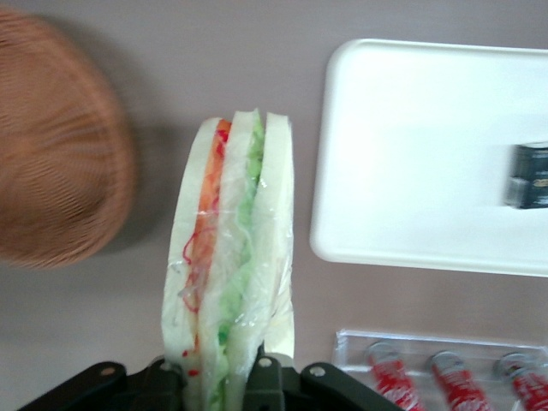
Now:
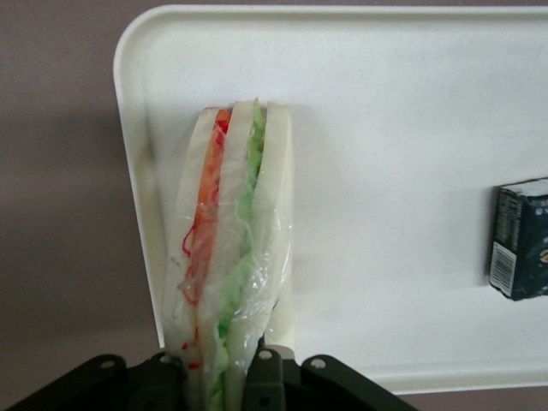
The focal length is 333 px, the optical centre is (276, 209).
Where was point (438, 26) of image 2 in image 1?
[494, 55]
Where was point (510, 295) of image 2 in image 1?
[520, 206]
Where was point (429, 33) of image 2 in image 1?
[489, 59]
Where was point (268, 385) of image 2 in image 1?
on the gripper
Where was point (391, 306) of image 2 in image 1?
[447, 213]
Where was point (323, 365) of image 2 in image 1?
on the gripper
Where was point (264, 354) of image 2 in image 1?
on the gripper
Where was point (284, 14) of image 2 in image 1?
[414, 45]
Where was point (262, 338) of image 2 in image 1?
on the gripper
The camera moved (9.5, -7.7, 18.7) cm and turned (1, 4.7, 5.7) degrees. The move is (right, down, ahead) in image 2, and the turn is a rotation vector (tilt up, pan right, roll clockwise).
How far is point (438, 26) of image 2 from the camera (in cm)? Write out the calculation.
Same point in image 1: (494, 55)
Lens distortion: small
Without the rotation = (494, 55) rotated by (-1, -4.7, -5.7) degrees = (441, 50)
Shift in y = 50 − 26 = 24 px
Pixels from centre = 50 − 209 = -159 px
Depth = (focal length × move down − pixels from centre × move ahead) / shift = (333 × (-7.7) − (-159) × 18.7) / 24 = (-2564.1 − (-2973.3)) / 24 = 409.2 / 24 = 17.1 cm
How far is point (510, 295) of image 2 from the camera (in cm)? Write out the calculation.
Same point in image 1: (520, 206)
Lens distortion: small
Without the rotation = (520, 206) rotated by (-1, -4.7, -5.7) degrees = (479, 190)
Shift in y = 190 − 295 = -105 px
Pixels from centre = 190 − 209 = -19 px
Depth = (focal length × move down − pixels from centre × move ahead) / shift = (333 × (-7.7) − (-19) × 18.7) / (-105) = (-2564.1 − (-355.3)) / (-105) = -2208.8 / (-105) = 21.0 cm
